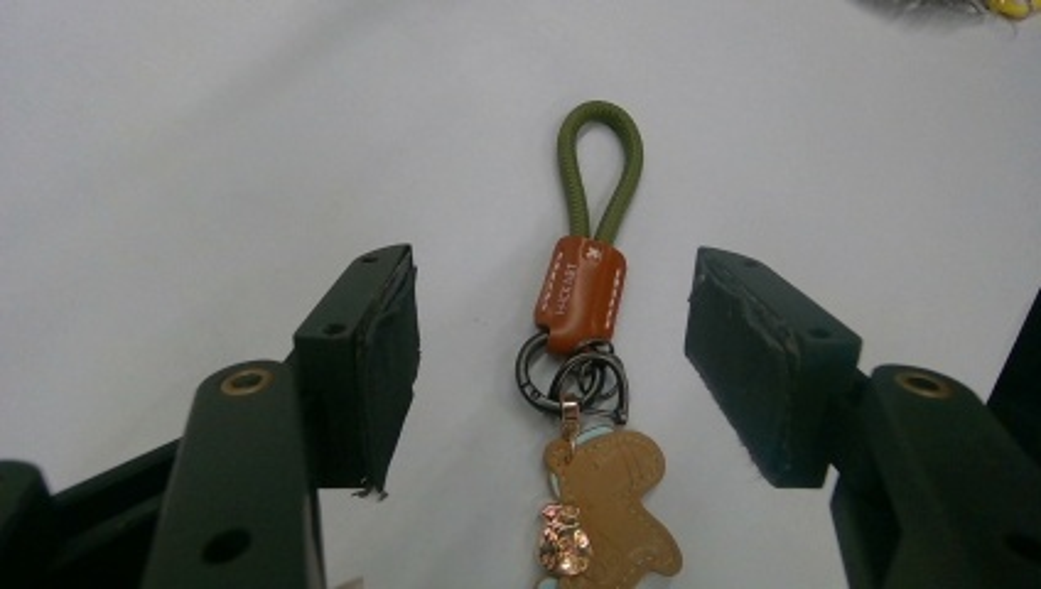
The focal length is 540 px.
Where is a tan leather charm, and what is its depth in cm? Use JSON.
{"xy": [580, 298], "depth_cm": 16.8}
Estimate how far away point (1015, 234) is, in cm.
21.6
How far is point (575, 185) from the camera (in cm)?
19.3
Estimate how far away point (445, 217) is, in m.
0.19
